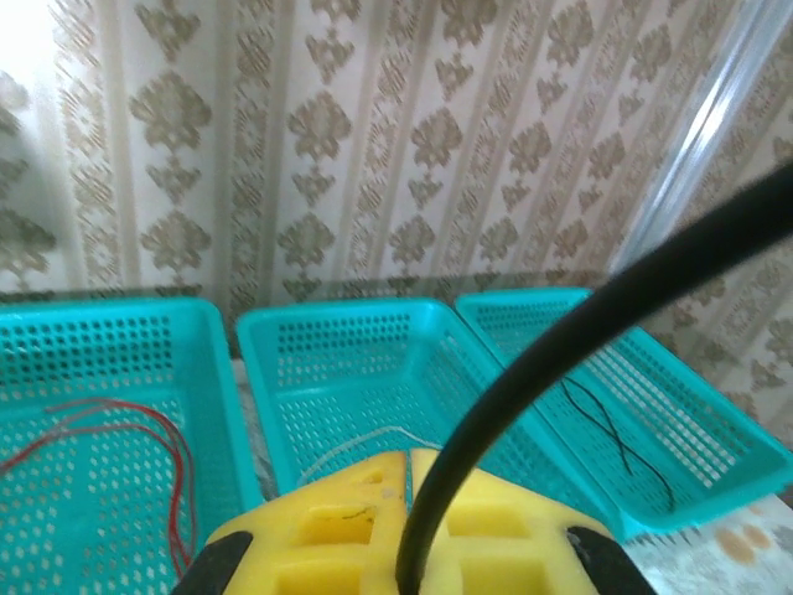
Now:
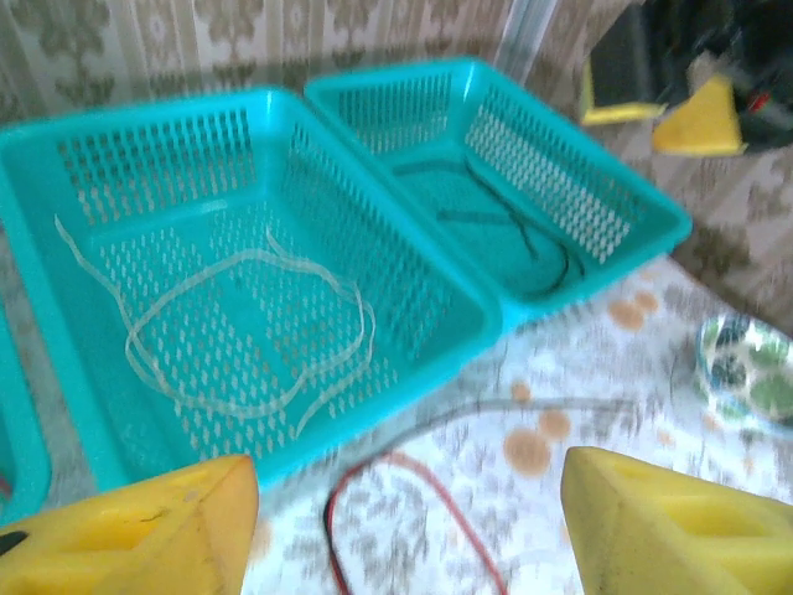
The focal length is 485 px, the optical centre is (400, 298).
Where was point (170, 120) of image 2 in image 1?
[355, 317]
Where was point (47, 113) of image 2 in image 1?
[276, 301]
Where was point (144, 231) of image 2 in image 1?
[313, 396]
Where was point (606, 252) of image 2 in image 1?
[712, 478]
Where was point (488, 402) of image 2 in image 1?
out of view
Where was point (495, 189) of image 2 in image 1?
[600, 400]
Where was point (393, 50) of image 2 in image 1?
[521, 275]
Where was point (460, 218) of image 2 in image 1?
[569, 423]
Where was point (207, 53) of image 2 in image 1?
[387, 269]
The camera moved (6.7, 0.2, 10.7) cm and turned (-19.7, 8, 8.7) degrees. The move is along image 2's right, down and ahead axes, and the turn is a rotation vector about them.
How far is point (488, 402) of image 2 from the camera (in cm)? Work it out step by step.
In image 1: out of view, so can't triangulate
Estimated depth ≈ 42.0 cm
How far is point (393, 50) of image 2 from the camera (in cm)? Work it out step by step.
In image 1: (521, 275)
Lens distortion: small
Without the rotation = (521, 275) rotated by (19.7, -8, -8.7) degrees = (439, 87)
Disparity in x = 439 - 393 = 46 px
Pixels from centre = 439 - 400 = 39 px
Depth = (focal length · move right - pixels from centre · move ahead) / disparity = (485 · 6.7 - 39 · 10.7) / 46 = (3249.5 - 417.3) / 46 = 2832.2 / 46 = 61.6 cm
